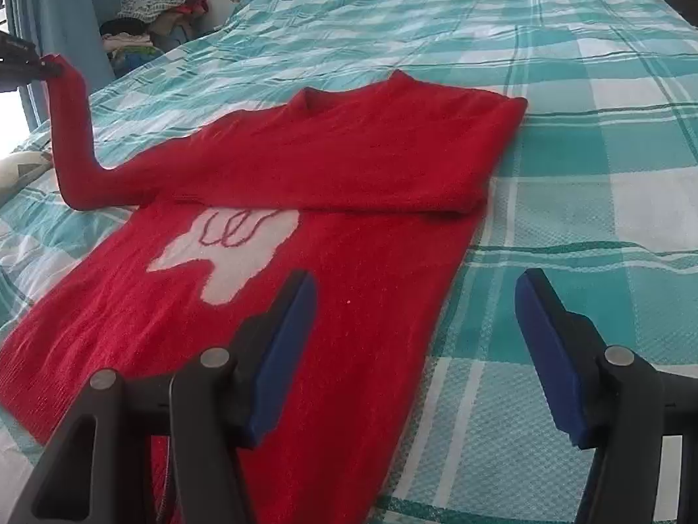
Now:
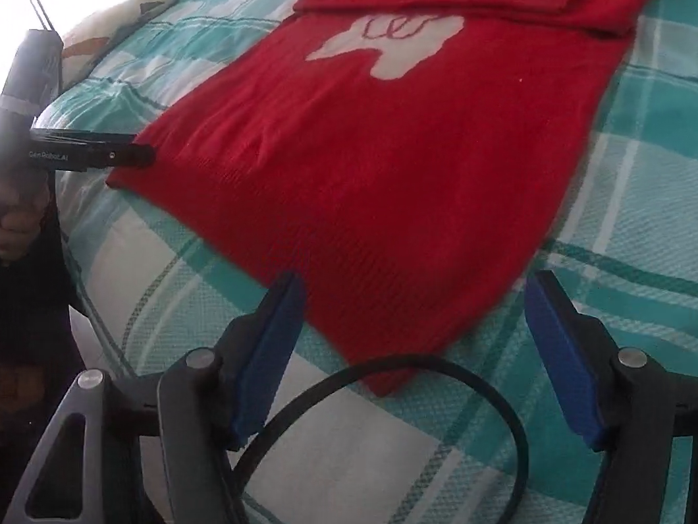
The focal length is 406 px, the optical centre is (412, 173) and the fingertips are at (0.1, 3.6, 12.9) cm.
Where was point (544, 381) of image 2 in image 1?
out of view
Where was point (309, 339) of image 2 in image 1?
out of view
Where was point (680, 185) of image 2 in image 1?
[534, 409]
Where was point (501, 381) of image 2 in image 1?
out of view
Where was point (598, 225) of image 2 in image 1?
[438, 473]
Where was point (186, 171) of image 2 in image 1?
[45, 396]
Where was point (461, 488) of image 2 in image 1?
out of view
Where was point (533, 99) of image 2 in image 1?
[363, 325]
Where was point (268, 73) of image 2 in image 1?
[114, 282]
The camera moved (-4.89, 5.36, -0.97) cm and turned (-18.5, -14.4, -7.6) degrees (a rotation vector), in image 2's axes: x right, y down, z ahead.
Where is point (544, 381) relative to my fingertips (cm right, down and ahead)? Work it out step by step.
Same point in image 1: out of view, so can't triangulate
Estimated depth ≈ 13.0 cm
Right of the camera ≈ 4.8 cm
Down from the camera ≈ 7.6 cm
Offset = (right, down, depth) − fingertips = (4.8, 7.6, 13.0) − (0.1, 3.6, 12.9) = (4.7, 4.0, 0.1) cm
Between the fingers? no
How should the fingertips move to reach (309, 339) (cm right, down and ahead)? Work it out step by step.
Same point in image 1: out of view, so can't triangulate
Estimated depth ≈ 16.4 cm
Right of the camera ≈ -4.6 cm
Down from the camera ≈ 7.3 cm
Offset = (right, down, depth) − fingertips = (-4.6, 7.3, 16.4) − (0.1, 3.6, 12.9) = (-4.7, 3.7, 3.5) cm
Between the fingers? no
